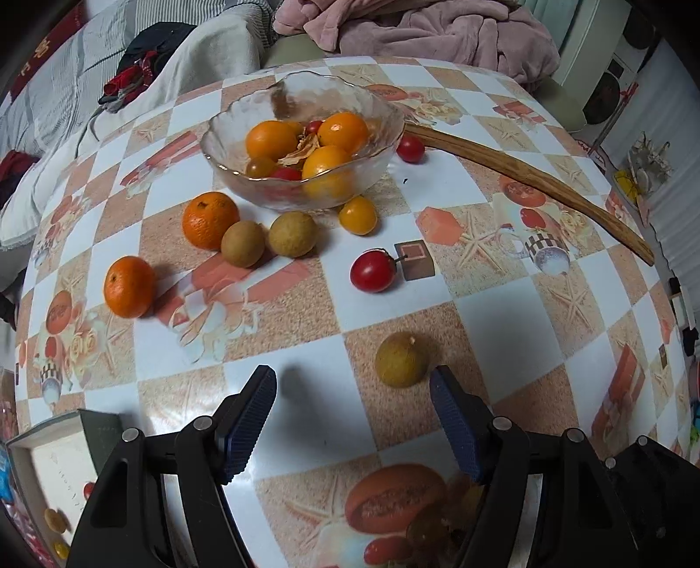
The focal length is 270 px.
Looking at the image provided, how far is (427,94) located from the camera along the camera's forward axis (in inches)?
9.21

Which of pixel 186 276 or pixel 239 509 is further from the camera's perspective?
pixel 186 276

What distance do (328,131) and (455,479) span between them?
223 millimetres

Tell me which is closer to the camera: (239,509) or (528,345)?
(239,509)

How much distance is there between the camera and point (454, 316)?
144mm

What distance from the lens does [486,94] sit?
25.0 cm

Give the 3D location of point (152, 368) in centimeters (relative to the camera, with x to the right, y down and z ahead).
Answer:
(-12.0, 4.2, 12.5)

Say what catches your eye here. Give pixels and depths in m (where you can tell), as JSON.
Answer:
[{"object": "brownish-yellow round fruit", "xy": [402, 359], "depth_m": 0.113}, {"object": "checkered table", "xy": [503, 314], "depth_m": 0.145}, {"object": "white tray", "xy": [39, 472]}, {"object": "red tomato", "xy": [372, 271], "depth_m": 0.132}, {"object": "long wooden stick", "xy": [525, 174], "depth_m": 0.183}, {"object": "glass bowl", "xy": [385, 131]}]

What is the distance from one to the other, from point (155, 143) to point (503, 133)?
0.382 m

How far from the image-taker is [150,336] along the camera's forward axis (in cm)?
13.2

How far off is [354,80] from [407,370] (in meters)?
0.307

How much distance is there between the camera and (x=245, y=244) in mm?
133

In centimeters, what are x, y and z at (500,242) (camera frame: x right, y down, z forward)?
(10.2, -3.9, 16.4)

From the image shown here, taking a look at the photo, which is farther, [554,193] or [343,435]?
[554,193]

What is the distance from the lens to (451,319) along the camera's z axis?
0.469ft

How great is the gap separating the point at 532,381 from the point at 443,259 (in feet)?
0.309

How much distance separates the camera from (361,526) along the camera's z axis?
10.1 cm

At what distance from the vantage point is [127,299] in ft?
0.376
